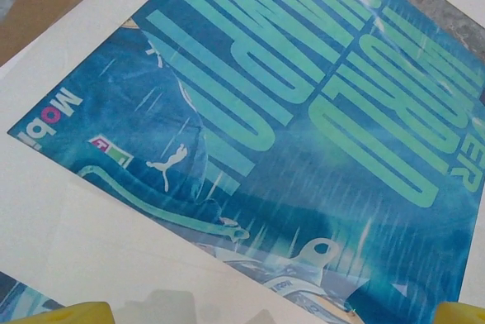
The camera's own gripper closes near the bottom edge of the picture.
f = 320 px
1. What does the arm have to do, in the gripper's frame, to bring its fingertips to the plain brown cardboard backing board at (30, 16), in millimeters? Just the number. Count left and down and forward as positive.
+130, -85, +126
